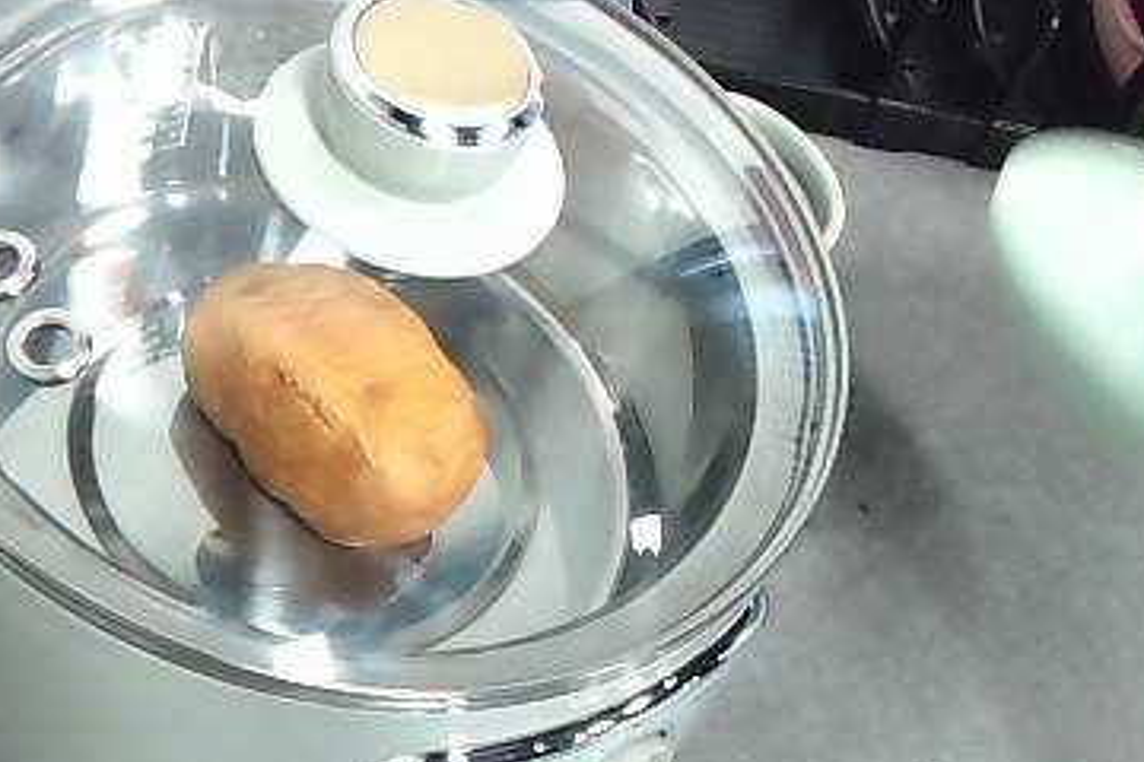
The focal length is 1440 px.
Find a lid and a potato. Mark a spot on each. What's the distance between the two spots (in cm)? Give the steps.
Lid: pixel (42, 169), depth: about 38.2 cm
Potato: pixel (332, 385), depth: about 36.9 cm
Gap in the image plane: about 9.7 cm
Depth gap = 38.2 - 36.9 = 1.3 cm
Straight-line distance = sqrt(gap in the image plane^2 + depth gap^2) = sqrt(9.7^2 + 1.3^2) = 9.8 cm
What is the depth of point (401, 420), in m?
0.37
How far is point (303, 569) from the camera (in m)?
0.41
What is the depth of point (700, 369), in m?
0.41
